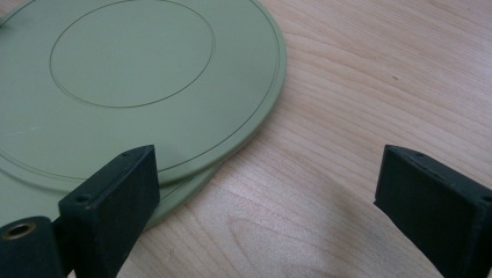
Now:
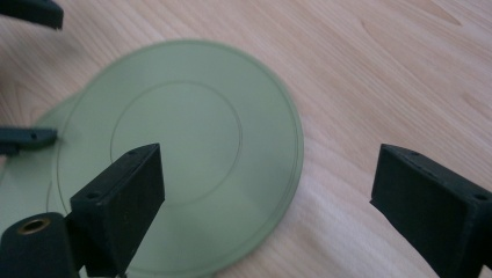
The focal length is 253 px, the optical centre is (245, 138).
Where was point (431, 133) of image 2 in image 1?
[413, 28]
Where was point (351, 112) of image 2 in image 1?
[337, 17]
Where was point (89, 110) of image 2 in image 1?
[55, 14]
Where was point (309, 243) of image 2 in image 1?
[326, 121]
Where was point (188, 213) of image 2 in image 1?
[185, 98]
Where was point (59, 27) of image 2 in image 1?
out of view
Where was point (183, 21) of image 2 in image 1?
out of view
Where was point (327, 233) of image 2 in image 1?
[343, 110]
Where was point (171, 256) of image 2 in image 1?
[168, 141]
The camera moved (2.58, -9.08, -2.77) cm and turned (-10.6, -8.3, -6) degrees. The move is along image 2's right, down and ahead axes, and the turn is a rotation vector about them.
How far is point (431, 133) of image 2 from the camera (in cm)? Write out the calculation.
In image 1: (413, 28)
Lens distortion: small
Corrected for the turn = (413, 28) rotated by (10.6, 8.3, 6) degrees = (512, -27)
Parallax in y = -27 − 133 = -160 px
Pixels from centre = -27 − 138 = -165 px
Depth = (focal length × move down − pixels from centre × move ahead) ÷ parallax = (253 × (-9.08) − (-165) × (-2.77)) ÷ (-160) = (-2297.24 − 457.05) ÷ (-160) = -2754.29 ÷ (-160) = 17.2 cm
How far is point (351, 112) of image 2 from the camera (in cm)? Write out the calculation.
In image 1: (337, 17)
Lens distortion: small
Corrected for the turn = (337, 17) rotated by (10.6, 8.3, 6) degrees = (413, -44)
Parallax in y = -44 − 112 = -156 px
Pixels from centre = -44 − 138 = -182 px
Depth = (focal length × move down − pixels from centre × move ahead) ÷ parallax = (253 × (-9.08) − (-182) × (-2.77)) ÷ (-156) = (-2297.24 − 504.14) ÷ (-156) = -2801.38 ÷ (-156) = 18.0 cm
